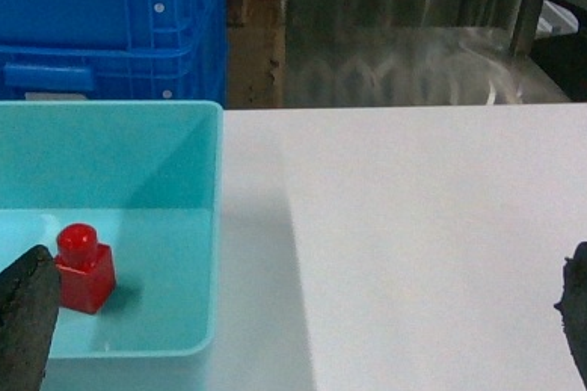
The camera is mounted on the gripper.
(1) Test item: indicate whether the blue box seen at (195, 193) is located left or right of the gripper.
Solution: Left.
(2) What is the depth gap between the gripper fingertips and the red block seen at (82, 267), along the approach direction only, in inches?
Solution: About 8.3 in.
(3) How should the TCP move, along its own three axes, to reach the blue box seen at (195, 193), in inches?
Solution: Left by 2.3 in, then down by 9.2 in, then forward by 12.7 in.
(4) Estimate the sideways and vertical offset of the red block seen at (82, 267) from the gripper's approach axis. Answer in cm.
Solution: Left by 12.1 cm, then down by 21.0 cm.
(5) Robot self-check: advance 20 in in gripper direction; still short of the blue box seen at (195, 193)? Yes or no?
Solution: No.
